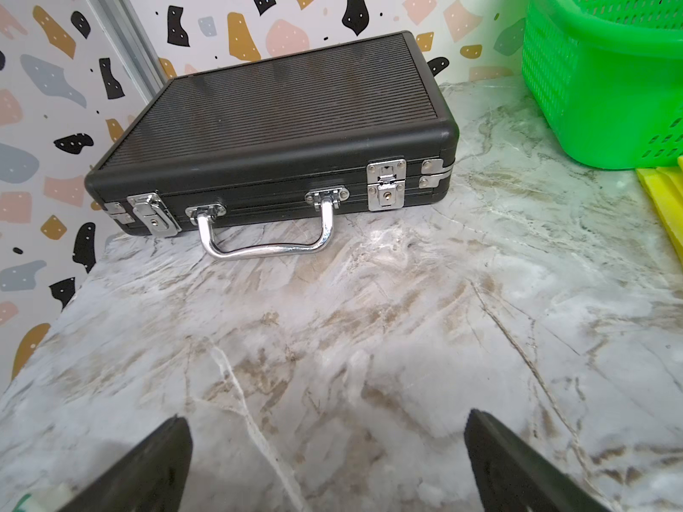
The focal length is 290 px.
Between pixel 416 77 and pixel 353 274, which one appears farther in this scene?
pixel 416 77

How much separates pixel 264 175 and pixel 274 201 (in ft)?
0.081

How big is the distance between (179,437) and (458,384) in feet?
0.443

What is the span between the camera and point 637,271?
18.5 centimetres

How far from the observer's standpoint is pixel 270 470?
0.143 m

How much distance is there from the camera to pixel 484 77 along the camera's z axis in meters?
0.399

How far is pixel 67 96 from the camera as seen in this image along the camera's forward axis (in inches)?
11.87

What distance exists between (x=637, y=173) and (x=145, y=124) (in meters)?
0.420

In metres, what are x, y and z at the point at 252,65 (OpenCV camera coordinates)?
(-0.100, -0.199, 0.324)

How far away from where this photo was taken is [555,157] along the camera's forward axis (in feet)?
0.859

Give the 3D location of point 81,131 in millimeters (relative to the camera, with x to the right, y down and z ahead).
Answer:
(-293, -131, 314)

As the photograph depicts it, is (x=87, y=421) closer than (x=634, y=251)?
Yes

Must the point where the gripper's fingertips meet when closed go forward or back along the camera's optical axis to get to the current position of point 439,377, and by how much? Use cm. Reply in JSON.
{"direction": "forward", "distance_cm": 6.7}

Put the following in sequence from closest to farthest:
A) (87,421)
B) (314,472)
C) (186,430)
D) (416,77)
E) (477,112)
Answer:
(186,430)
(314,472)
(87,421)
(416,77)
(477,112)

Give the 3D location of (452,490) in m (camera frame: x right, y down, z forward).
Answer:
(0.050, 0.100, 0.130)

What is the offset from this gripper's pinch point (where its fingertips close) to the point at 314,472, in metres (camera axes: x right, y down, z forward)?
(-0.010, 0.048, 0.047)

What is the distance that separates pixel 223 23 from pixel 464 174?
0.341 metres

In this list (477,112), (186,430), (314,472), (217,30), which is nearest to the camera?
(186,430)

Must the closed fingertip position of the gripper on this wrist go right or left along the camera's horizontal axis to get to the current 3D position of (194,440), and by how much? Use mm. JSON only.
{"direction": "left", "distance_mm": 79}

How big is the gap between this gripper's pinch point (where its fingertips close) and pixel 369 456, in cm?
6.6

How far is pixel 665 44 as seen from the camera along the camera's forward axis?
163 millimetres

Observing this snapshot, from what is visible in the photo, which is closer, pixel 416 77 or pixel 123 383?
pixel 123 383

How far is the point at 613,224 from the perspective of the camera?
0.686 feet

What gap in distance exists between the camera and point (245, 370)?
0.177 meters

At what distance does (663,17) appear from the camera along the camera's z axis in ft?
0.984

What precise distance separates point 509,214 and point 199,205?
248mm
